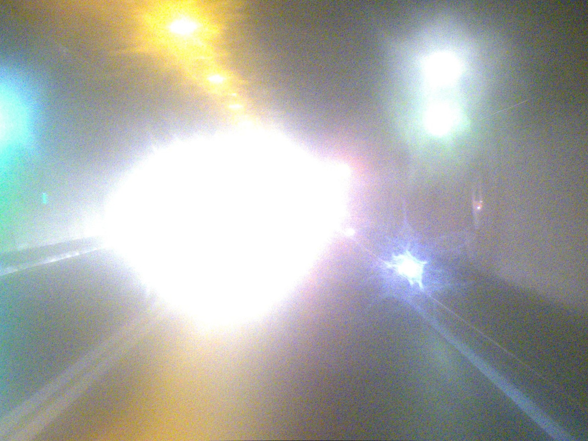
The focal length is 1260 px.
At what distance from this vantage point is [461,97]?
25622mm

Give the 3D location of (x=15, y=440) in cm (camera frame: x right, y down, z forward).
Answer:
(-174, 136, 786)

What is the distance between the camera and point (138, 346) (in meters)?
12.8

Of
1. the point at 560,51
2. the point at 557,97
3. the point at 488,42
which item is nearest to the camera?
the point at 560,51

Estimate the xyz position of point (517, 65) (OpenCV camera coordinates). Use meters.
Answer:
(3.39, -2.33, 19.02)

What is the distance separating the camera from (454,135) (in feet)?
86.5

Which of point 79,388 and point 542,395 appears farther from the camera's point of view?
point 79,388

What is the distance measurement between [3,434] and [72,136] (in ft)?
97.7

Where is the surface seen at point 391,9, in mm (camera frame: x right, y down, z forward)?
(1851, -3997, 23918)

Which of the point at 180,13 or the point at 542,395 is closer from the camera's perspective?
the point at 542,395

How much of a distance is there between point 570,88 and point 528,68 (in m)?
1.75

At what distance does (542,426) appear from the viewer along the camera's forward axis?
27.9ft

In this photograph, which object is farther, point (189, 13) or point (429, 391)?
point (189, 13)

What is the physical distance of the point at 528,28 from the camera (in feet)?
57.7

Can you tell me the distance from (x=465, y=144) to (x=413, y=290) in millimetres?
7294

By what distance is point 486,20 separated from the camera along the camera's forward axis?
65.9 feet

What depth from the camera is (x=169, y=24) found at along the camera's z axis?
81.6 feet

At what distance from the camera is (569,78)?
15790 millimetres

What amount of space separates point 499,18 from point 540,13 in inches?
102

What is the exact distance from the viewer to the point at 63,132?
36115 mm

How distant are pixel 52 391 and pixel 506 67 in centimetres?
1218

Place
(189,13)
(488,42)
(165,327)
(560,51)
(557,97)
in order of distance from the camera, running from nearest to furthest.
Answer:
(165,327) → (560,51) → (557,97) → (488,42) → (189,13)

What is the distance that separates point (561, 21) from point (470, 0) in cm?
541
